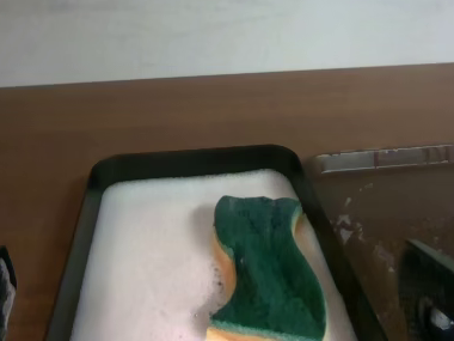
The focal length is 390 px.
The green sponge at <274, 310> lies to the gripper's right.
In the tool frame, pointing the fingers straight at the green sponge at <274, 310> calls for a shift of 4.0 centimetres to the right and 12.6 centimetres down.
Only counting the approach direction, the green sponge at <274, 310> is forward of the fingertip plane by 8.7 centimetres.
